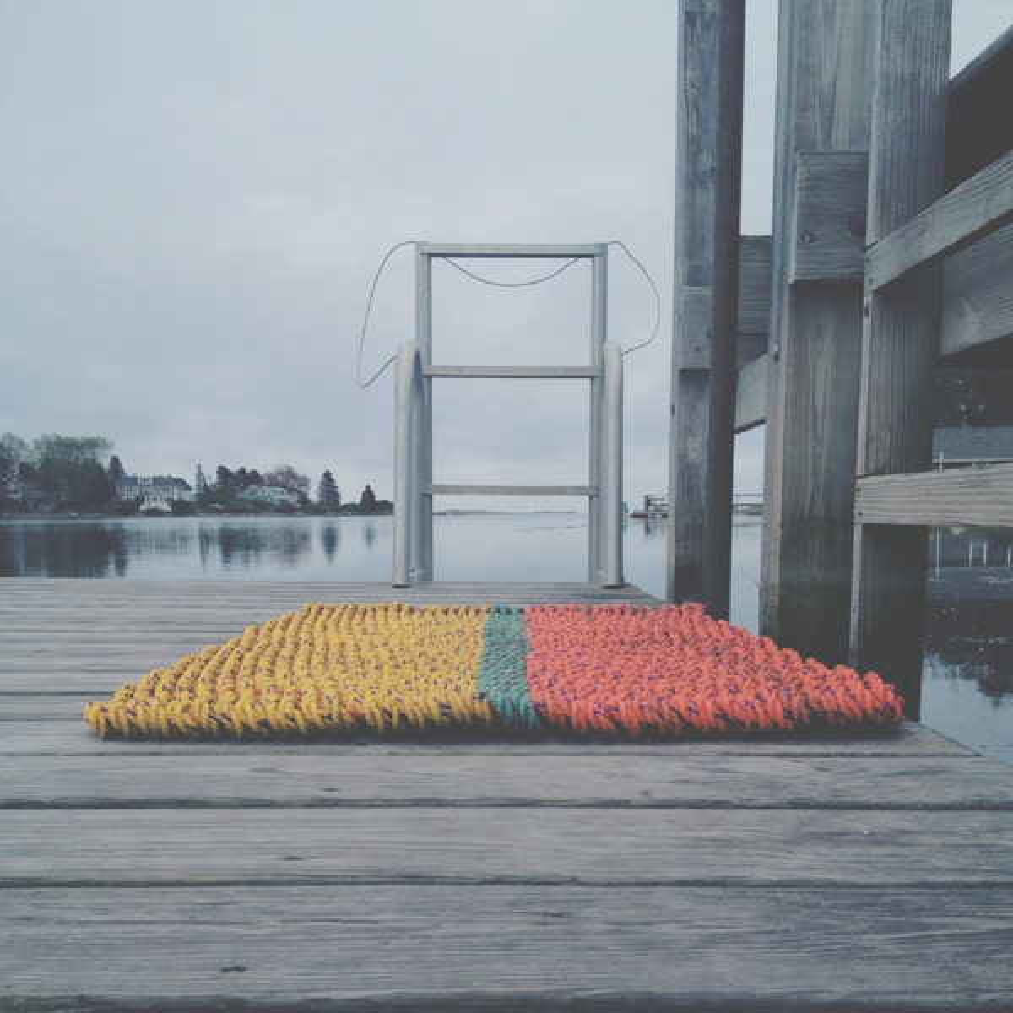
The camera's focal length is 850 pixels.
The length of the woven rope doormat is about 0.8 metres.
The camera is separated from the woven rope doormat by 0.9 metres.
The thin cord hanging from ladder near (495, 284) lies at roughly 2.0 metres from the camera.
